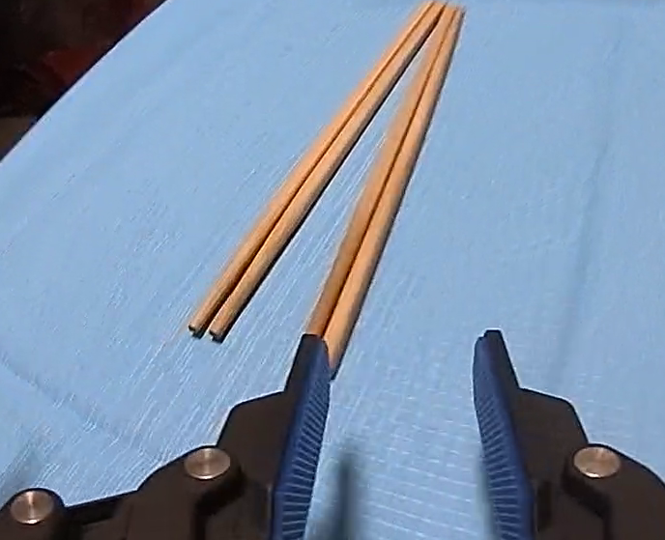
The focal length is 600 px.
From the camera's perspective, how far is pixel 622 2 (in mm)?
293

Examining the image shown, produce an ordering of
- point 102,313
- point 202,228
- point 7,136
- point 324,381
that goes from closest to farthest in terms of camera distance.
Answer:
point 324,381
point 102,313
point 202,228
point 7,136

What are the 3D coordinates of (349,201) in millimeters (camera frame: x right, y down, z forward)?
(6, -25, 217)

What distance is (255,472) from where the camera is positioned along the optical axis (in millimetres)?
85

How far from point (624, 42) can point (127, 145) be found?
10.10 inches

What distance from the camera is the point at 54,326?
7.87 inches

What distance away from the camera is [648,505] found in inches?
2.61

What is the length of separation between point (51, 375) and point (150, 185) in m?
0.096

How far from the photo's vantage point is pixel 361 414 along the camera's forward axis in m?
0.158

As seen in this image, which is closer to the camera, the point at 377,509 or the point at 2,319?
the point at 377,509

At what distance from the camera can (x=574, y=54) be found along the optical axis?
0.260 metres

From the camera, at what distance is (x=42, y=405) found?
0.177m

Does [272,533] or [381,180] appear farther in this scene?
[381,180]

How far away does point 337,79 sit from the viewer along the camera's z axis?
27.8cm

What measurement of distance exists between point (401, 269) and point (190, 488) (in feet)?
0.404

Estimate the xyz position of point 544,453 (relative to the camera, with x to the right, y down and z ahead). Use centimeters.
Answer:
(3.1, 2.9, 8.3)

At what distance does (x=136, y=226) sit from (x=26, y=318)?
58 millimetres

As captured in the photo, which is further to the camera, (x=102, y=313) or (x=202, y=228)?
(x=202, y=228)

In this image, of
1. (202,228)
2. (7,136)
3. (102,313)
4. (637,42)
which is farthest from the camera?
(7,136)

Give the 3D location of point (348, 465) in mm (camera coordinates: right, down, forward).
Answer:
(3, 51, 148)

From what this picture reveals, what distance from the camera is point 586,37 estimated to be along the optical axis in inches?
10.62

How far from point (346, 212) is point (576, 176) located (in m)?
0.086
